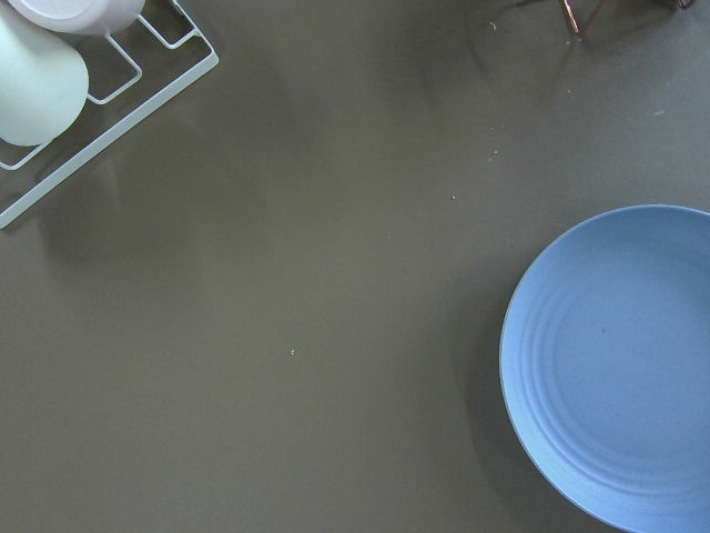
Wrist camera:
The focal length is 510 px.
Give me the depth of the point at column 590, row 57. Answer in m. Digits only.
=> 0.411
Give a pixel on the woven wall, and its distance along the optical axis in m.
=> not in this picture
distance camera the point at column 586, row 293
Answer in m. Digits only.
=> 0.382
